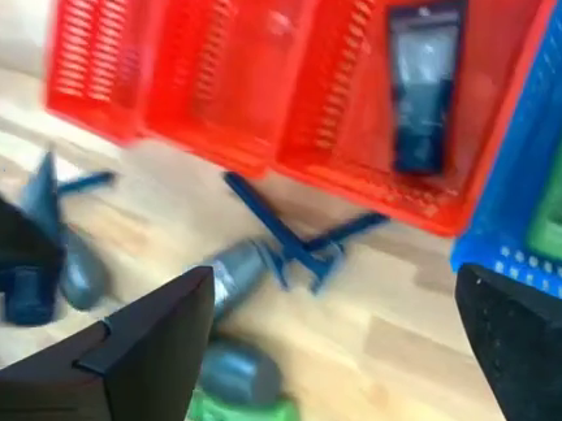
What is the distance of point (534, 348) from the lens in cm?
7.9

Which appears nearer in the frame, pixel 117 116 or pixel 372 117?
pixel 372 117

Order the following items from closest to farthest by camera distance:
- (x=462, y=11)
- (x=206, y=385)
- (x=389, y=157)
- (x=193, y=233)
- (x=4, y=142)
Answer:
(x=462, y=11) → (x=389, y=157) → (x=206, y=385) → (x=193, y=233) → (x=4, y=142)

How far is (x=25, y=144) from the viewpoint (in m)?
0.48

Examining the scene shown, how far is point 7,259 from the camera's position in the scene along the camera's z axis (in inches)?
8.04

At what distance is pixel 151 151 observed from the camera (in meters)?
0.38

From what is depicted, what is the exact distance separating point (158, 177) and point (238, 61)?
4.88 inches

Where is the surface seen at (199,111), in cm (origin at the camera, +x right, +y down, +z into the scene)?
(-6.2, -7.7, 33.3)

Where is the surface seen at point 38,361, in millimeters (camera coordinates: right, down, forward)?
(-35, 22, 62)

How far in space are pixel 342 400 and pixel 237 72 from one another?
9.91 inches

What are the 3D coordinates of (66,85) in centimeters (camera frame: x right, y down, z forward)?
(-17.7, -10.4, 36.3)

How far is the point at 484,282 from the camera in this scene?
101mm

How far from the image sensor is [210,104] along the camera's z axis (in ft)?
1.09

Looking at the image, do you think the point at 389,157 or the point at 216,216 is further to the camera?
the point at 216,216

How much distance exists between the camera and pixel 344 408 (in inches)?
11.65

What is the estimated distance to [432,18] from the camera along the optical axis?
0.23 m

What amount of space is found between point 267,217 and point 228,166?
0.198 feet

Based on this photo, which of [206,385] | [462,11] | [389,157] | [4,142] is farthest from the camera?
[4,142]

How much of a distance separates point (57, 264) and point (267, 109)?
0.555 feet

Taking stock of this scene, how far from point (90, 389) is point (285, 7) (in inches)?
11.42

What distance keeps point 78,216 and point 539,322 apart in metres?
0.44

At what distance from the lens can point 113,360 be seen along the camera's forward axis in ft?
0.21

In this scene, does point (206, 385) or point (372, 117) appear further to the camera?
point (206, 385)
